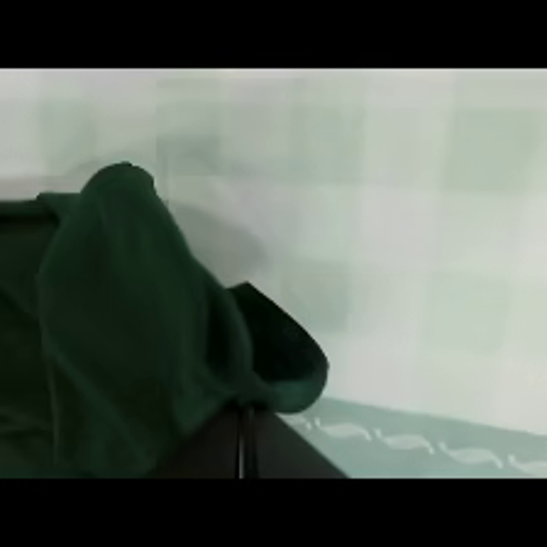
**Is it more than 0.2 meters from the camera to the surface at (45, 167)?**
yes

**What's the camera's distance to the surface at (440, 301)? Use a full sentence.**
The z-distance from the camera to the surface at (440, 301) is 0.306 meters.

**What is the distance between the camera and the surface at (352, 106)? Use a full sentence.**
From the lens, the surface at (352, 106) is about 0.294 meters away.

**distance camera the surface at (18, 220)
Use a full sentence.**
The camera depth at the surface at (18, 220) is 0.362 meters.

